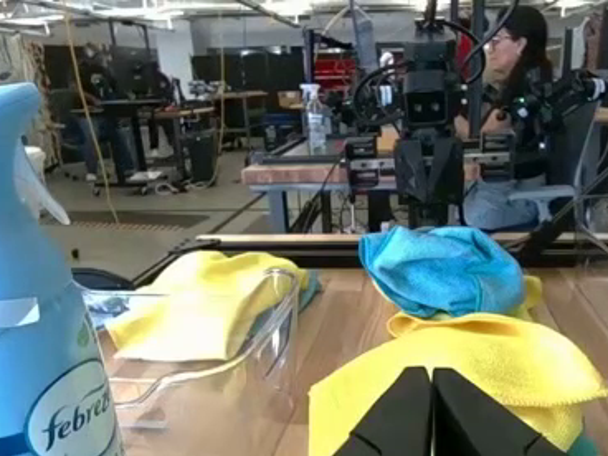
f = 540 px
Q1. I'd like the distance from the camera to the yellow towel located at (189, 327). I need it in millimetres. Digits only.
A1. 512

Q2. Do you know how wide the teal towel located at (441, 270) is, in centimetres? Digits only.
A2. 9

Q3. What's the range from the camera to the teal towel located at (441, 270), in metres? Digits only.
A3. 0.56

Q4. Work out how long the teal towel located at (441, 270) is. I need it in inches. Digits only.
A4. 6

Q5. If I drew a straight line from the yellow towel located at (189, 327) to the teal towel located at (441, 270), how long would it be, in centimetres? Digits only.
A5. 26

